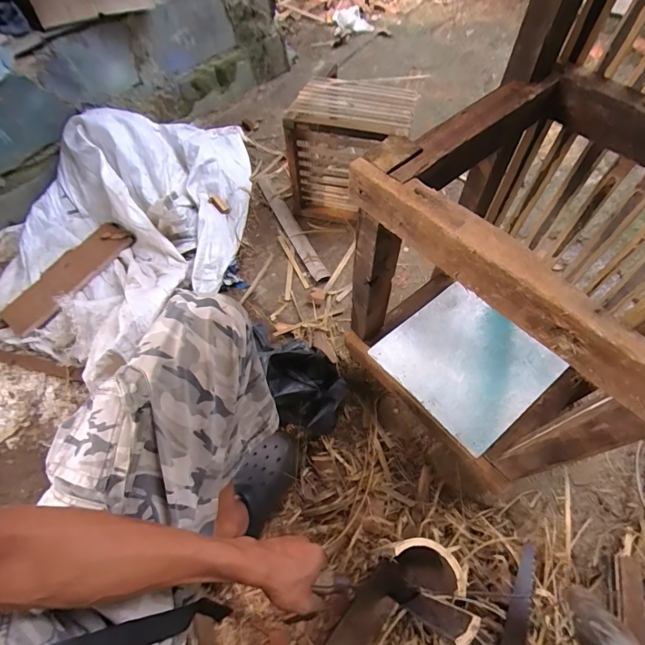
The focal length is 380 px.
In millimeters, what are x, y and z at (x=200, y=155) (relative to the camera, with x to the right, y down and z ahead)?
(-390, -534, 1233)

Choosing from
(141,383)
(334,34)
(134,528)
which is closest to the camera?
(134,528)

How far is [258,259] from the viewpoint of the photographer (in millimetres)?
1120

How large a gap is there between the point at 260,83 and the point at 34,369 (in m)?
1.471

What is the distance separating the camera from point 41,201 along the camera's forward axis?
115.2 cm

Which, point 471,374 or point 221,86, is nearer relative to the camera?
point 471,374

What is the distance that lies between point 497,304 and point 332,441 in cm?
55.0

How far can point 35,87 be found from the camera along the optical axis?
1041 mm

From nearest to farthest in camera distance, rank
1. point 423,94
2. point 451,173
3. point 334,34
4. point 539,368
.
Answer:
point 451,173, point 539,368, point 423,94, point 334,34

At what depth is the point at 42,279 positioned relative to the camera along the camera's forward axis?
1.064m

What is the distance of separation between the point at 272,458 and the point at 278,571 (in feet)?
1.078

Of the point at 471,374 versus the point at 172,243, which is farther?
the point at 172,243

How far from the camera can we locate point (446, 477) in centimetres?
79.7

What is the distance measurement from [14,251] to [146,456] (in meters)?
1.120

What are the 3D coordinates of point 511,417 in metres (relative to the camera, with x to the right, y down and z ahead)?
(0.354, 0.178, 0.720)

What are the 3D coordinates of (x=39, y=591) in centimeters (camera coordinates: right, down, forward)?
(-23.3, 22.1, 31.7)

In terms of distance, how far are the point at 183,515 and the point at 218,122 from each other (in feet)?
5.126

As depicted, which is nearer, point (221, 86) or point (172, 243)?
point (172, 243)

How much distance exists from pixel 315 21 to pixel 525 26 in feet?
6.497

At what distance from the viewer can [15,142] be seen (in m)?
1.098

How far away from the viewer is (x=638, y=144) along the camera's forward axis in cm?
49.7

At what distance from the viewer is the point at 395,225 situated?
1.486 ft

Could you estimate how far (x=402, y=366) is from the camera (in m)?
0.788
